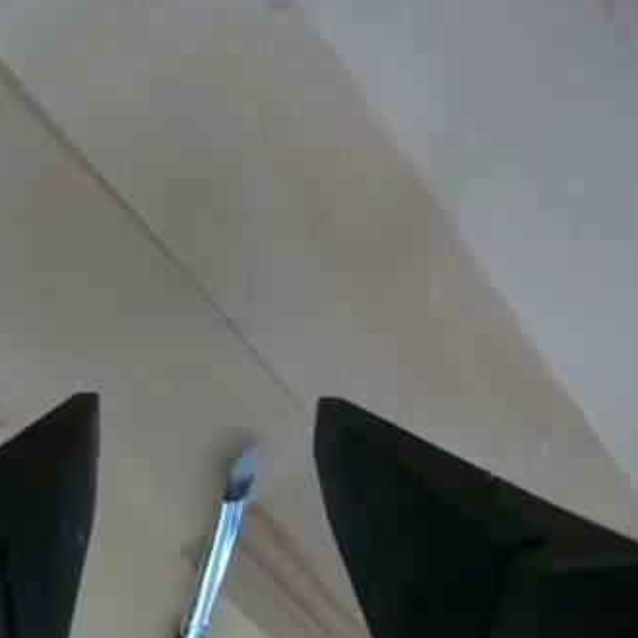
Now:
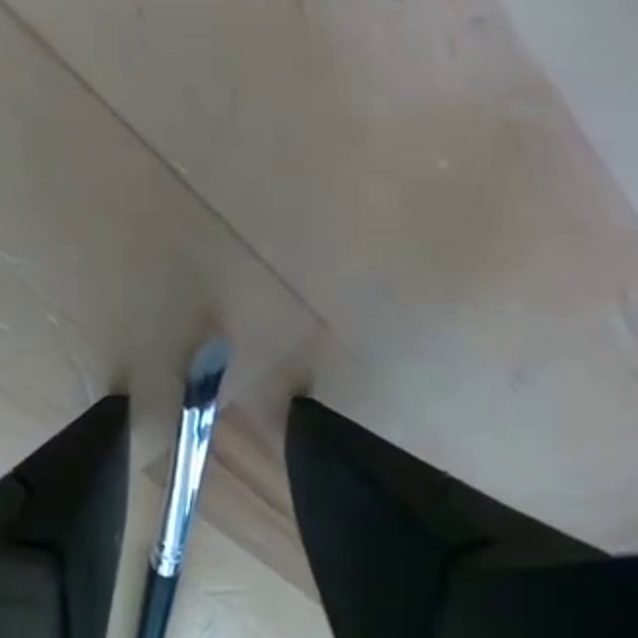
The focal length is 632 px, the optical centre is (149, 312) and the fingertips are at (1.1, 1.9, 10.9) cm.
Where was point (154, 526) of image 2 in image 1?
[185, 601]
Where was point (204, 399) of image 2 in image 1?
[239, 496]
